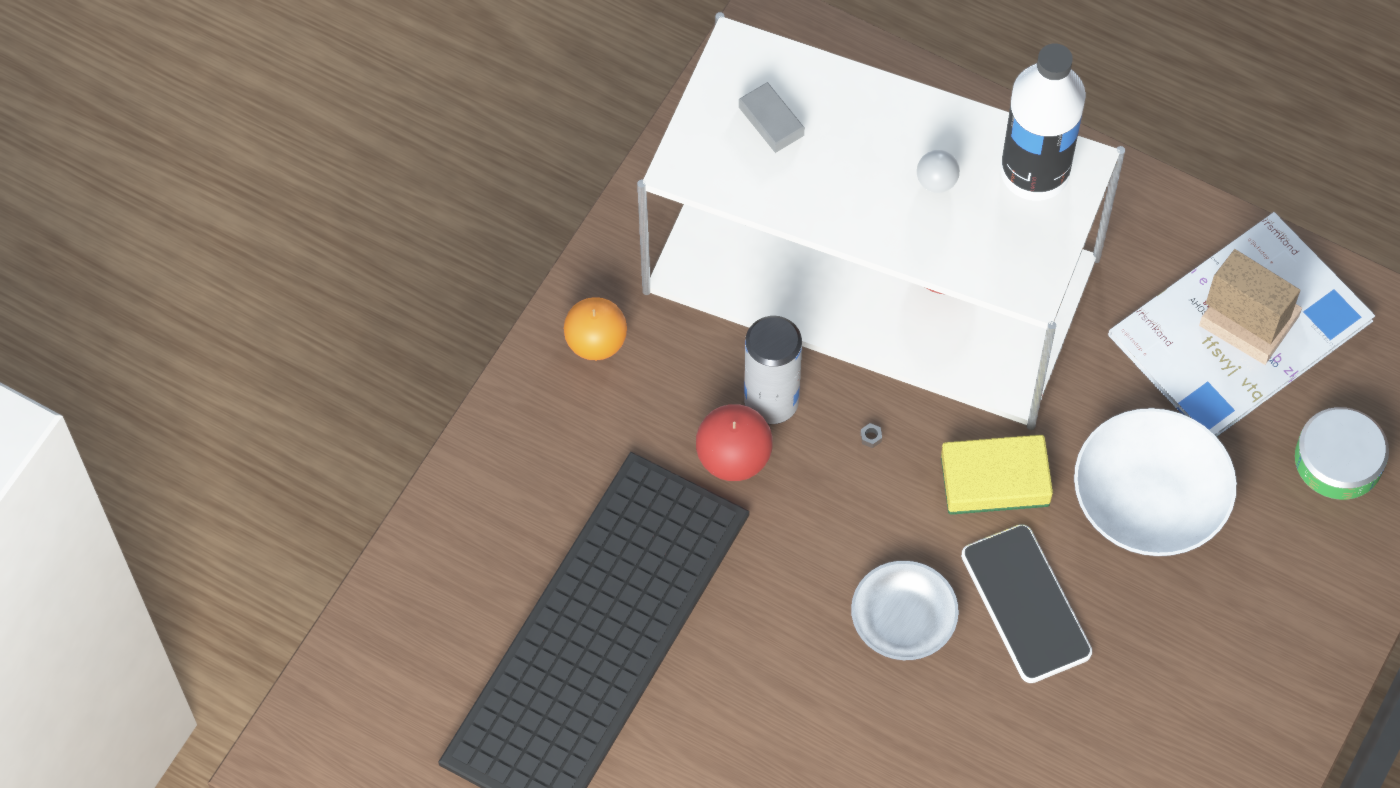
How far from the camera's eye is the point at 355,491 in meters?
3.966

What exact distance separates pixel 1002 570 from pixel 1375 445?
377 millimetres

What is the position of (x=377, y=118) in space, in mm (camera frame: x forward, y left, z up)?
(4205, 431, 368)

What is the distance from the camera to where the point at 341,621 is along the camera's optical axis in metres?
2.956

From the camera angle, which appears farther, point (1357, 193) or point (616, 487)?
point (1357, 193)

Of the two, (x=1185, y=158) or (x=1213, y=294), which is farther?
(x=1185, y=158)

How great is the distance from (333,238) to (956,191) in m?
1.412

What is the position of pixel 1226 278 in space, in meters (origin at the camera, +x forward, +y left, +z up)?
(3.005, -0.503, 0.110)

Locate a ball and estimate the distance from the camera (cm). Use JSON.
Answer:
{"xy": [938, 171], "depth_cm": 287.5}

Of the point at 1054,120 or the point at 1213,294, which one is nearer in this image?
the point at 1054,120

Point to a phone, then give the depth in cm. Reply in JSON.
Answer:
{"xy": [1026, 603], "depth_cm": 295.1}

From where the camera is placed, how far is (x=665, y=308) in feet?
10.166

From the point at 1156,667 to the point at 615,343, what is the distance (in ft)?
1.971

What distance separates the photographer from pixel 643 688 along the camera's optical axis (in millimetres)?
2912

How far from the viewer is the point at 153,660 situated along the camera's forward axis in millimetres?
3586

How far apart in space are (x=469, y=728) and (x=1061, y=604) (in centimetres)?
56.5

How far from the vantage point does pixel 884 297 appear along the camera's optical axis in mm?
3090

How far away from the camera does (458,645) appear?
294.4 cm

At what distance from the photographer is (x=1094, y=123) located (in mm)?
4195
